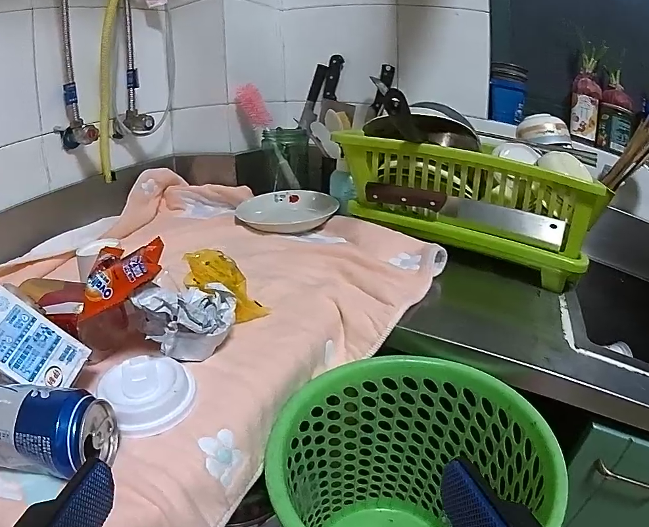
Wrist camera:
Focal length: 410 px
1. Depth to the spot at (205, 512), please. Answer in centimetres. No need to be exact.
23
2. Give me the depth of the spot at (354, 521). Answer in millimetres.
462
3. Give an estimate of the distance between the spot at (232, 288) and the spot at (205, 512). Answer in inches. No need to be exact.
8
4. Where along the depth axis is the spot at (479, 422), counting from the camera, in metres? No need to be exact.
0.40
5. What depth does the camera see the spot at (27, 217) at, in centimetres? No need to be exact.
54
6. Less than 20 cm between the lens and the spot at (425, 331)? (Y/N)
N
